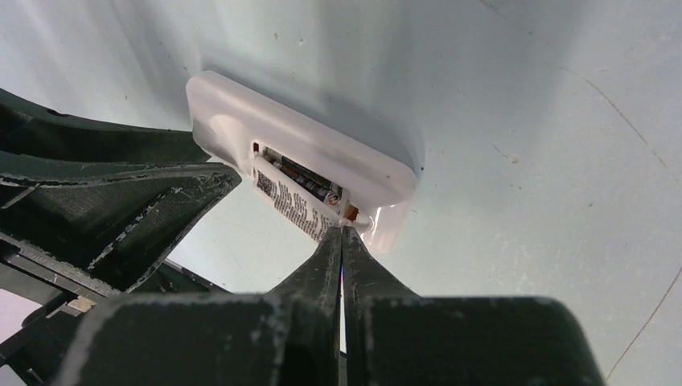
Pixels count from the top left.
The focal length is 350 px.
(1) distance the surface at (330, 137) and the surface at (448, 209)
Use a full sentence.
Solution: A straight line from the surface at (330, 137) to the surface at (448, 209) would be 6.1 cm long.
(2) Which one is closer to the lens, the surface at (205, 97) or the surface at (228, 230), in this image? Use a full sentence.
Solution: In the comparison between the surface at (205, 97) and the surface at (228, 230), the closer to the camera is the surface at (205, 97).
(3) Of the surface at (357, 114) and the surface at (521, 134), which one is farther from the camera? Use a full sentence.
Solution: Of the surface at (521, 134) and the surface at (357, 114), the one farther from the camera is the surface at (357, 114).
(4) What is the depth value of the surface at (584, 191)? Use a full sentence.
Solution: The surface at (584, 191) sits 11.6 cm from the camera.
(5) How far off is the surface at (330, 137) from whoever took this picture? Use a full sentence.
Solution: The surface at (330, 137) appears at a camera distance of 15.4 cm.
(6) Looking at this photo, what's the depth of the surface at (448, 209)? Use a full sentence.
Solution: From the lens, the surface at (448, 209) is about 15.0 cm away.
